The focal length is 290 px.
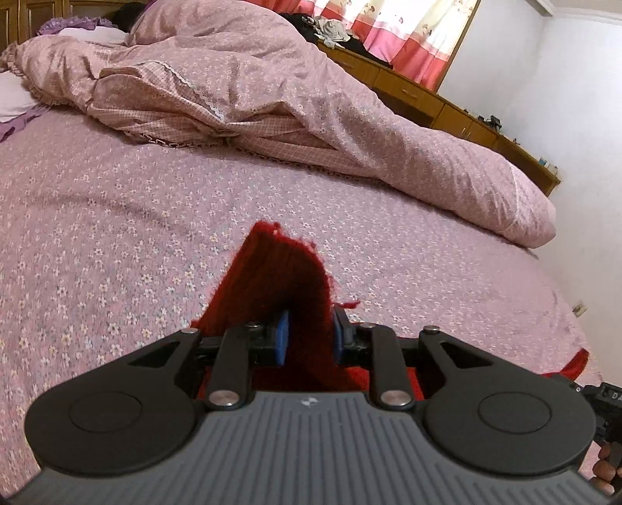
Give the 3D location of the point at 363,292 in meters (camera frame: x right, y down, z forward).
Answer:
(0.068, 0.063, 0.368)

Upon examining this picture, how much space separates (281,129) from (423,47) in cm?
230.6

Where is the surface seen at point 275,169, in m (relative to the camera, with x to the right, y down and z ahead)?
(-0.068, -0.141, 0.537)

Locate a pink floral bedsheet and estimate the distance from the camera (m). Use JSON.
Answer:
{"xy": [116, 253], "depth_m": 0.264}

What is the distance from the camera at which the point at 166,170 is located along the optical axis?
0.416 m

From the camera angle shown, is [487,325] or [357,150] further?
[357,150]

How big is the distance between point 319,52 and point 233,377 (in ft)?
4.533

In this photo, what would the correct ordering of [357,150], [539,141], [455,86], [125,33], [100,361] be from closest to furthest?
1. [100,361]
2. [357,150]
3. [125,33]
4. [539,141]
5. [455,86]

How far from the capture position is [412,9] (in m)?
1.761

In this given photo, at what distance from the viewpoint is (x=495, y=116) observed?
2169 millimetres

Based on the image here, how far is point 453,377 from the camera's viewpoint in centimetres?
6.4

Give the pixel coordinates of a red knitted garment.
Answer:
[280,280]

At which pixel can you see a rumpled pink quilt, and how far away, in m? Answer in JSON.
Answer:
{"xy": [271, 97], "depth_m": 0.491}

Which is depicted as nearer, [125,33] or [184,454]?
[184,454]

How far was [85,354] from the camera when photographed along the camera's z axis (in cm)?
17.3

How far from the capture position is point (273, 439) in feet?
0.155

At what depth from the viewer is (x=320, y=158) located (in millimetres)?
569

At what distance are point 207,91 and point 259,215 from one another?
28.1 cm

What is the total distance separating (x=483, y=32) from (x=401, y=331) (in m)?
2.992

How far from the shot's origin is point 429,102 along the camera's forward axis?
203.5cm

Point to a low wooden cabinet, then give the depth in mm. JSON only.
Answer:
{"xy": [427, 97], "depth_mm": 2016}
